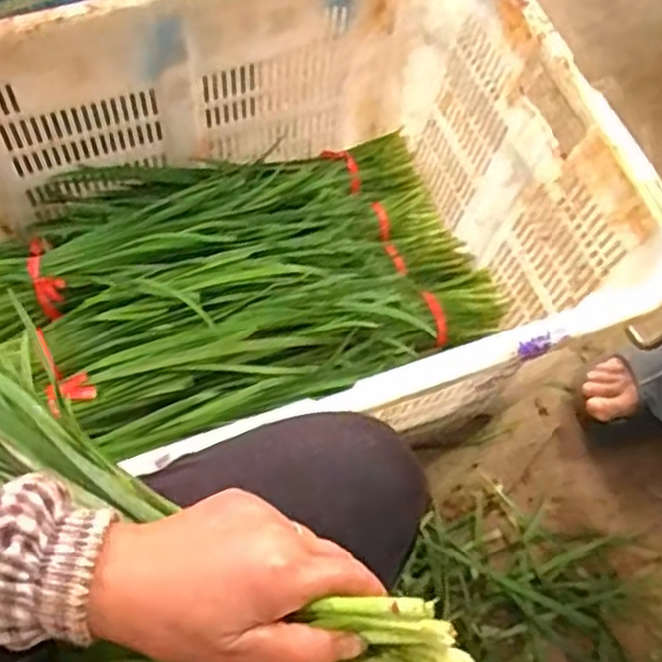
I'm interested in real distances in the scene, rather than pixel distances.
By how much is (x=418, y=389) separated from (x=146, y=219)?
0.404 meters

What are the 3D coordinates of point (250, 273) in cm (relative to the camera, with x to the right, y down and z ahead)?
(-8.7, -6.0, 78.5)

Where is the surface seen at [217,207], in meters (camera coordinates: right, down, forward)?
(-0.129, -0.136, 0.829)

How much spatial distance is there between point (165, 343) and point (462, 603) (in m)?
0.435

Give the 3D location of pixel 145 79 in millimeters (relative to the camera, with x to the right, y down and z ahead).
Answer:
(-201, -269, 798)

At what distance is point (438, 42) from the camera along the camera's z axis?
90.5cm

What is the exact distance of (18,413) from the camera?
17.33 inches

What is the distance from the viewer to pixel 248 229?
813 mm

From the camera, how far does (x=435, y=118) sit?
3.224ft

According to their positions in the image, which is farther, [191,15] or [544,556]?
[544,556]

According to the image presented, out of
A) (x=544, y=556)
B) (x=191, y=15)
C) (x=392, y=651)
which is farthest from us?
(x=544, y=556)

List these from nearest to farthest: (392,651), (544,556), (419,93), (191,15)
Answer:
(392,651) < (191,15) < (544,556) < (419,93)

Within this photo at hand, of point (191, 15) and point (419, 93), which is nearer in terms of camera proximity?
point (191, 15)

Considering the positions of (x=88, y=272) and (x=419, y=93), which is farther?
(x=419, y=93)

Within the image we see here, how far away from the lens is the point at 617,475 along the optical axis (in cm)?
93.5

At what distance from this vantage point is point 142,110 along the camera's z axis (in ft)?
2.735

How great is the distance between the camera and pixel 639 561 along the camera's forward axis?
0.883m

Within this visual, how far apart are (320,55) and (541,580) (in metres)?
0.650

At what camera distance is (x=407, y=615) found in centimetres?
30.5

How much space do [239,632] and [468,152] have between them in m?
0.727

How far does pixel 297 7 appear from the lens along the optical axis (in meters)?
0.801

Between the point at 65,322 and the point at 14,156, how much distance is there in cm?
20.3

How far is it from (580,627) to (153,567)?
65.6 centimetres
